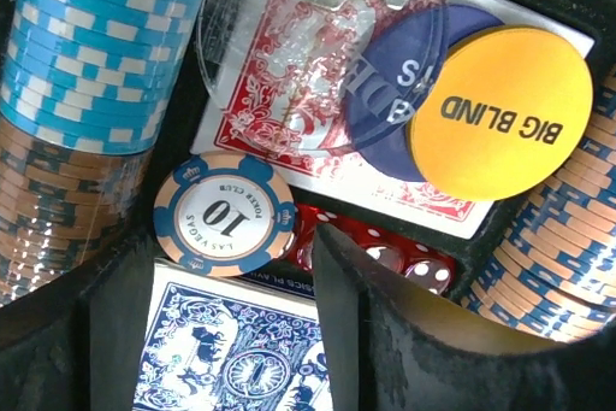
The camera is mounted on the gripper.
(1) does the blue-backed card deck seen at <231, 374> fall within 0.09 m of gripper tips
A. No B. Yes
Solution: B.
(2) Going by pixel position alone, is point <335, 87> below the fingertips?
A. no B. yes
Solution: A.
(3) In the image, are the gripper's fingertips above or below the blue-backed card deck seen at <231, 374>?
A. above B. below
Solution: A.
